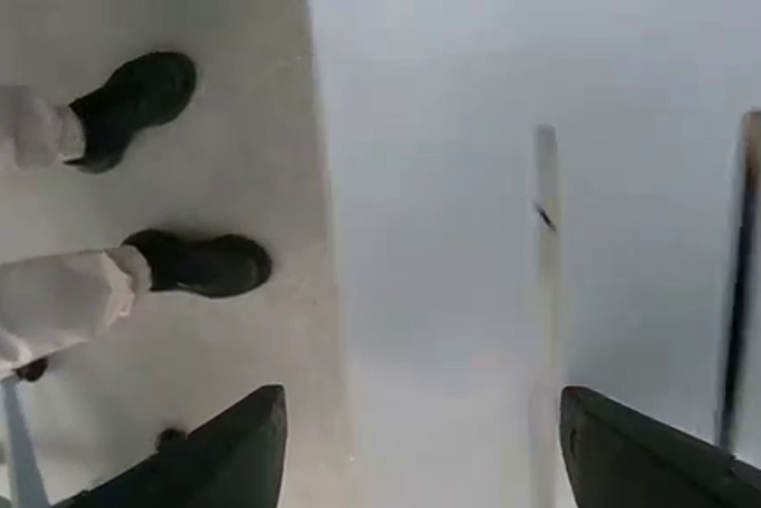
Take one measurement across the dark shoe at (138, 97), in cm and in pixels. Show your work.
Real span ~ 23.3 cm
Edges: (85, 140), (188, 59)
Span in pixels = sqrt((188 - 85)**2 + (140 - 59)**2) = 131 px
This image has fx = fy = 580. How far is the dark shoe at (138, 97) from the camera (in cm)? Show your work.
Distance from the camera = focal length * real span / span in pixels = 580 * 23.3 / 131 = 103.2 cm
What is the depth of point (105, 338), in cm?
123.1
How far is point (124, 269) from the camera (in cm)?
98.0
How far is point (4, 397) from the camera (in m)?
1.326
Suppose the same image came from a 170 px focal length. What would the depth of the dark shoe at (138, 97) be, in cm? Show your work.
Distance from the camera = focal length * real span / span in pixels = 170 * 23.3 / 131 = 30.2 cm
